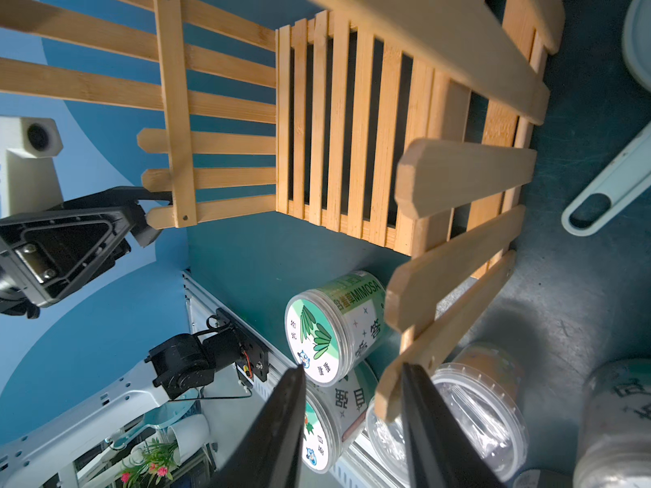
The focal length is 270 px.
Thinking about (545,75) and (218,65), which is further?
(218,65)

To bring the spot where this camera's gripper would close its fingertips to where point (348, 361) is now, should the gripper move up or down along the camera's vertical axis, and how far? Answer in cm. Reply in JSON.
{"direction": "down", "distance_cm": 5.1}

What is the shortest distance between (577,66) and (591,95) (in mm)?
20

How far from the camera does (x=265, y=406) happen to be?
0.255ft

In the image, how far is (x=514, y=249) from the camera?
7.92 inches

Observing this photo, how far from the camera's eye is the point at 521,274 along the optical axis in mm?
202

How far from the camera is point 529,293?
20.0 cm

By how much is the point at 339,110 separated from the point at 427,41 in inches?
8.61

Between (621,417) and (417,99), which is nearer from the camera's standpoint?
(621,417)

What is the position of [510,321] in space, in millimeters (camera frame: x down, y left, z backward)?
(58, -150, -213)

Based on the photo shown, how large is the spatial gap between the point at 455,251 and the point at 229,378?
0.707m

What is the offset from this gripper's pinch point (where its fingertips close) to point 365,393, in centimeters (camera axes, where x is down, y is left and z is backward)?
(11.1, -3.9, -21.8)

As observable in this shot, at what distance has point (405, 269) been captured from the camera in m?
0.088

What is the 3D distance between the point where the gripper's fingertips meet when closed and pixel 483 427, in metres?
0.149

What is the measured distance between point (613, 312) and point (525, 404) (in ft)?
0.320

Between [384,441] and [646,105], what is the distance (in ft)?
0.964

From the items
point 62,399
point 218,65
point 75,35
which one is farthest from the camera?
point 62,399

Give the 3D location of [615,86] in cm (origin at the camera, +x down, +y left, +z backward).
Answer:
(-8.8, -17.4, -14.6)

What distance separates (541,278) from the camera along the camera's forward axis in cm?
19.3

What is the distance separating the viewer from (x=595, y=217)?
6.46 inches

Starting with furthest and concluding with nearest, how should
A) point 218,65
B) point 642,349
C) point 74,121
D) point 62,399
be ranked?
point 62,399
point 74,121
point 218,65
point 642,349

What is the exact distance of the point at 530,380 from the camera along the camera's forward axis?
0.211 meters

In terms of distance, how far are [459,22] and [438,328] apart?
100mm

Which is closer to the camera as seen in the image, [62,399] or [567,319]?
[567,319]

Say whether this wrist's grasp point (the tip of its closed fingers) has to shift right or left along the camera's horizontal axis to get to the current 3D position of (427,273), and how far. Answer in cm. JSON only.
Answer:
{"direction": "right", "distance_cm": 2.8}

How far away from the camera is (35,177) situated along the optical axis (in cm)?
26.3

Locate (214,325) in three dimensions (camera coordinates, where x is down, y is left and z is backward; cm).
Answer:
(17.2, 25.0, -66.0)
